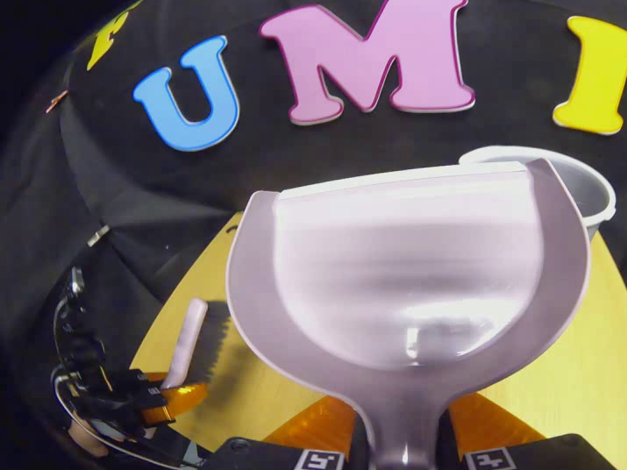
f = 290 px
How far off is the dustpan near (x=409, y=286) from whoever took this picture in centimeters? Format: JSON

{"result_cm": 15.5}

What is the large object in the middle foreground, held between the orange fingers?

It is a pale pink dustpan.

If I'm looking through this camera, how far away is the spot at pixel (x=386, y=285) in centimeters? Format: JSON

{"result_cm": 16.1}

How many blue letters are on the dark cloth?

Just one

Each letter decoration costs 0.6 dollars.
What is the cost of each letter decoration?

0.6 dollars

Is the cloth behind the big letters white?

No, the cloth is black.

